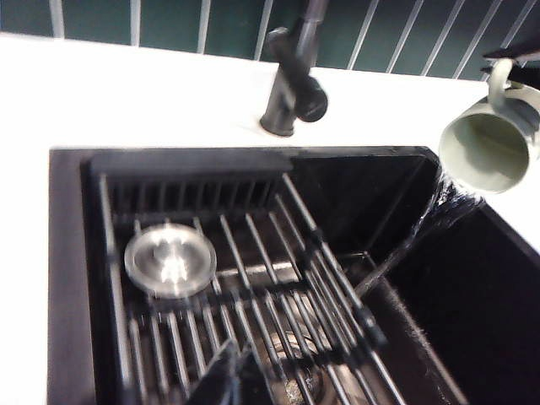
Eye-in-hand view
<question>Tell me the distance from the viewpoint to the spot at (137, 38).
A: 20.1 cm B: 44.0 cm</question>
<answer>B</answer>
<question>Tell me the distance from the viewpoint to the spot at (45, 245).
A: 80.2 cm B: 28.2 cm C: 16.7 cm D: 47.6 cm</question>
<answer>B</answer>
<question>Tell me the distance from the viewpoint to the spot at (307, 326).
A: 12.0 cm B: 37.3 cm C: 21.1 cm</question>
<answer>B</answer>
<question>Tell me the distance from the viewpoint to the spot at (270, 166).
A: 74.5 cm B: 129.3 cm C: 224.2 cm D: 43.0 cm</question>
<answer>D</answer>
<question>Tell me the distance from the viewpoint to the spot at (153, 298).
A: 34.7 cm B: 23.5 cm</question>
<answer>A</answer>
